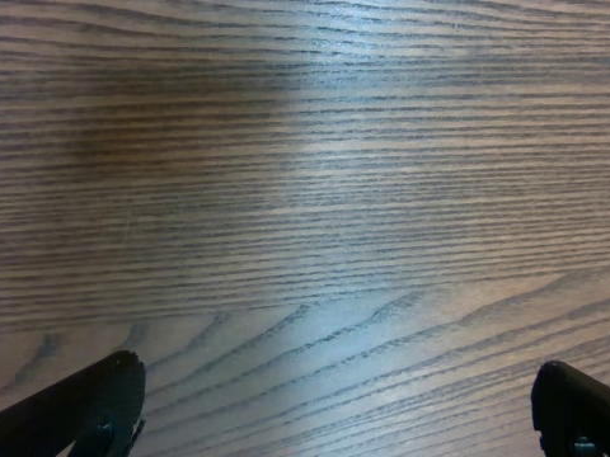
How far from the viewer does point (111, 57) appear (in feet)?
0.442

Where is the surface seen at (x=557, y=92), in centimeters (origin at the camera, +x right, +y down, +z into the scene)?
(9.7, -5.2, 14.9)

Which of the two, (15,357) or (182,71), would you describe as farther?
(15,357)

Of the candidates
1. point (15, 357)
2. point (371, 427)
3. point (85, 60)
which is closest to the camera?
point (85, 60)

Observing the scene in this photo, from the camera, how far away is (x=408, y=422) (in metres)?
0.192

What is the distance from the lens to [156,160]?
146mm

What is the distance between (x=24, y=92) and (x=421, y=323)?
166 mm

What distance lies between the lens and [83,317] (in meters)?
0.161

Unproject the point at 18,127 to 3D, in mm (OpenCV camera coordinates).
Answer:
(-91, -32, 139)

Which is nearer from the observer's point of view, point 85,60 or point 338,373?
point 85,60

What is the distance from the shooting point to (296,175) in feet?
0.496

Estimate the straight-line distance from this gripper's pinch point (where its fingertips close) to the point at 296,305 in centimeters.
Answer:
7.3

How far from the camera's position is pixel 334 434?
190 millimetres

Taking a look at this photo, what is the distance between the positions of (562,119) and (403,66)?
0.069 metres

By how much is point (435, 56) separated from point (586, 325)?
0.146m

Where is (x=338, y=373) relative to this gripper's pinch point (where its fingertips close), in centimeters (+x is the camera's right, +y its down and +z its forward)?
(0.7, 3.0, 8.5)

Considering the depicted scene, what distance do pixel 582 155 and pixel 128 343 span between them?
19.6 centimetres

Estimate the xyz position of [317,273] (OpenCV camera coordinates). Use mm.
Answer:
(5, 18, 164)

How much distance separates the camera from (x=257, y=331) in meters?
0.170

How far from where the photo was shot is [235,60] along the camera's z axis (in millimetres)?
138

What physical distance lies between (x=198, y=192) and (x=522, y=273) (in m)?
0.139

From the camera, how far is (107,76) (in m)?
0.136

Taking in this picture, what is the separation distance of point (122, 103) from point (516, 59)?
0.453ft

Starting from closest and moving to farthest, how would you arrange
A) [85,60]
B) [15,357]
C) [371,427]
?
[85,60], [15,357], [371,427]

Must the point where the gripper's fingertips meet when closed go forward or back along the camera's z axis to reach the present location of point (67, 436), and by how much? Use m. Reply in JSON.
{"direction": "back", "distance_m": 0.021}

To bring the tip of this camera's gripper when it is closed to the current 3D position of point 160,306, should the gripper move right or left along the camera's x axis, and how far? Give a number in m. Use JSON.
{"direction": "left", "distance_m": 0.062}

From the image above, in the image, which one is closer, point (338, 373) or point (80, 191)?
point (80, 191)
